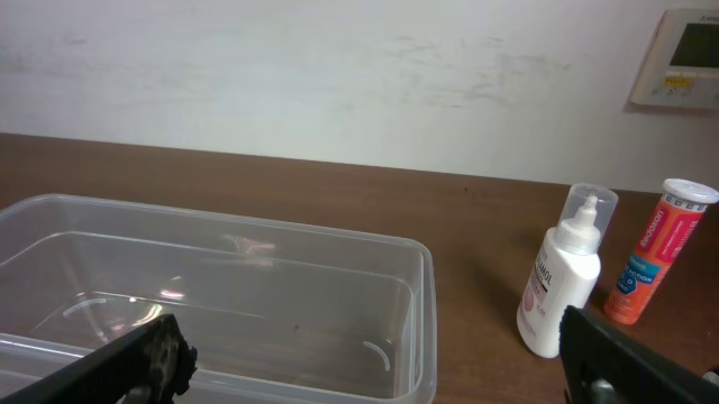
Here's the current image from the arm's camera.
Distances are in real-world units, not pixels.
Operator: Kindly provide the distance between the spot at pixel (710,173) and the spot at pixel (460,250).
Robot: Approx. 18.2 inches.
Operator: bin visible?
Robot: Yes.
